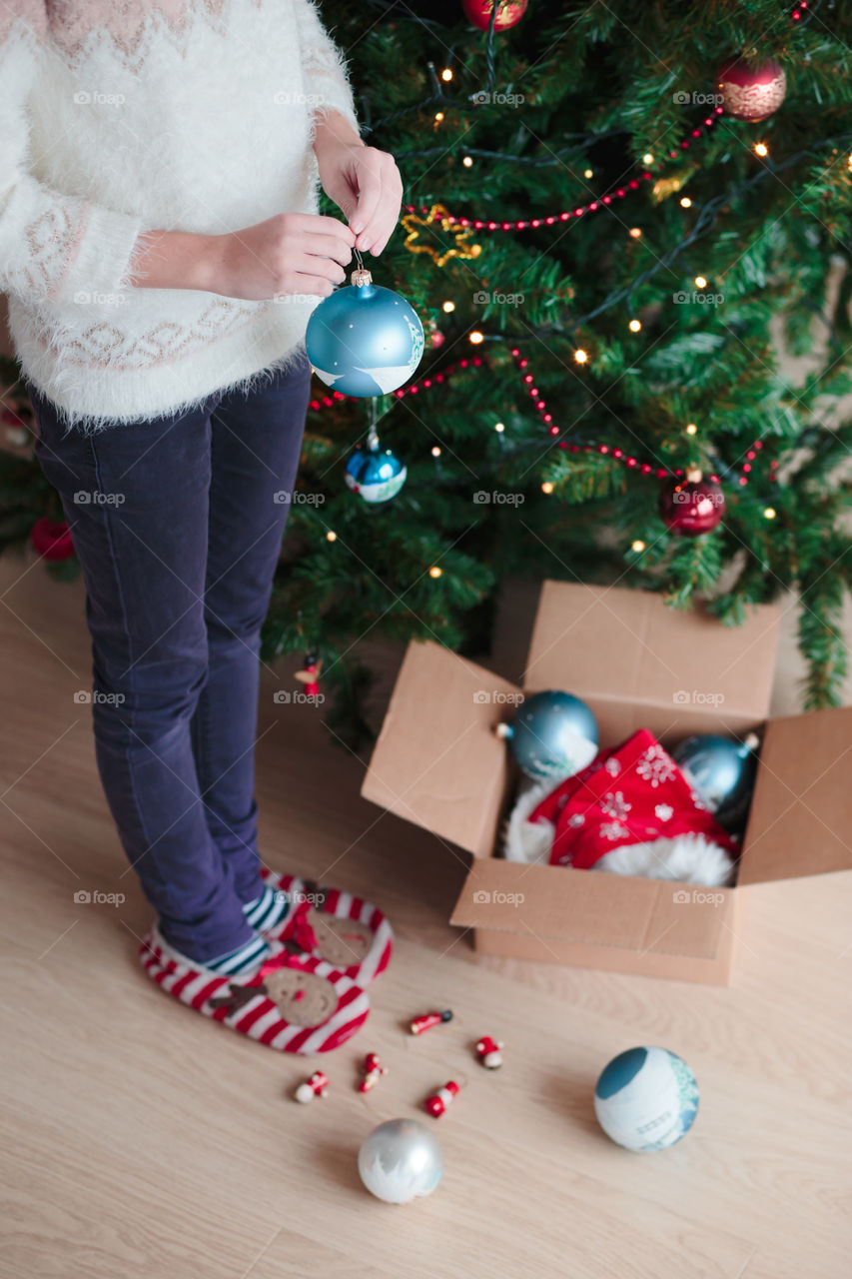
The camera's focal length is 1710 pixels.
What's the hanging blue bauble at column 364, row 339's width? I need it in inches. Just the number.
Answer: 3.7
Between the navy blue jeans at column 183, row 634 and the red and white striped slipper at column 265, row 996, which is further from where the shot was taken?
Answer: red and white striped slipper
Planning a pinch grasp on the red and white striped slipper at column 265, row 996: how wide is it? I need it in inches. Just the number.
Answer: 3.9
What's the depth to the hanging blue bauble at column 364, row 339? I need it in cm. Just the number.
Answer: 137.9
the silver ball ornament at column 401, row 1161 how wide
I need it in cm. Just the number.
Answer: 8.0
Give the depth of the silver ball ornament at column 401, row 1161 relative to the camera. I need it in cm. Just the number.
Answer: 161.2
